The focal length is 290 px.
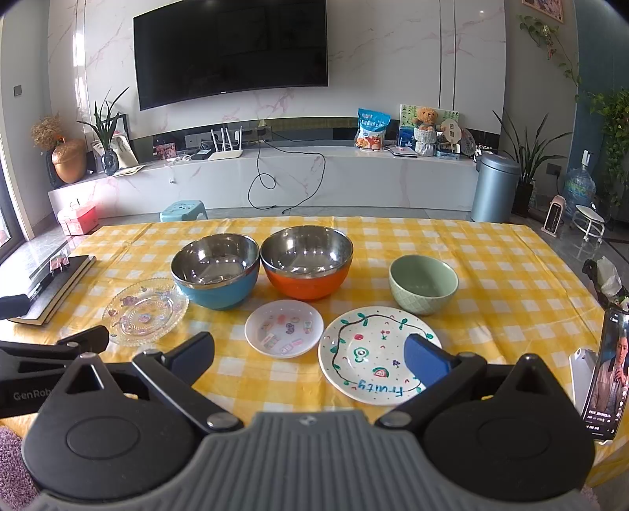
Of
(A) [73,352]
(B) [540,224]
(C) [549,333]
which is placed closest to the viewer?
(A) [73,352]

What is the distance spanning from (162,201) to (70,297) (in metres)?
1.424

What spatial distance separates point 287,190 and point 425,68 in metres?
1.159

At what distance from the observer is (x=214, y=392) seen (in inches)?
11.64

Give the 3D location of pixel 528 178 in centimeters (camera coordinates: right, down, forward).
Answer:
(146.2, -58.2, 151.2)

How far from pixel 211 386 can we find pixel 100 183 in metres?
2.034

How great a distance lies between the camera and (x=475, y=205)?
1.518m

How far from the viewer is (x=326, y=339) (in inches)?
13.66

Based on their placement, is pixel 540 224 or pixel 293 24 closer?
pixel 293 24

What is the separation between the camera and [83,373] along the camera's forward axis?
6.4 centimetres

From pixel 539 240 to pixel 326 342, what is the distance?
0.599m

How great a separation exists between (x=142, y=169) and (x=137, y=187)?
0.126m

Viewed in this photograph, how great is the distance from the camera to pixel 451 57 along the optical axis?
4.356 ft

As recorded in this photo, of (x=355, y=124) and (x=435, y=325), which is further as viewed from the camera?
(x=355, y=124)

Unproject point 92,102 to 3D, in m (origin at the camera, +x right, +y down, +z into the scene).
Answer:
(-1.620, -1.212, 1.479)

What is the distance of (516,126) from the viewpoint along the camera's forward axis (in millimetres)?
1493

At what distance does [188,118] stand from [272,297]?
1.741 meters

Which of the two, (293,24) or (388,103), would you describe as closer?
(293,24)

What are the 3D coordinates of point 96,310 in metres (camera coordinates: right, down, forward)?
(-0.363, 0.077, 0.400)

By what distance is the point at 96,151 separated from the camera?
1.651 metres

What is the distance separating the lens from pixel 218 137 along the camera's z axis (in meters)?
1.702

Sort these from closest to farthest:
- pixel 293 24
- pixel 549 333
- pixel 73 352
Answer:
pixel 73 352 → pixel 549 333 → pixel 293 24

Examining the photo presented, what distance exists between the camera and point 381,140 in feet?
5.349
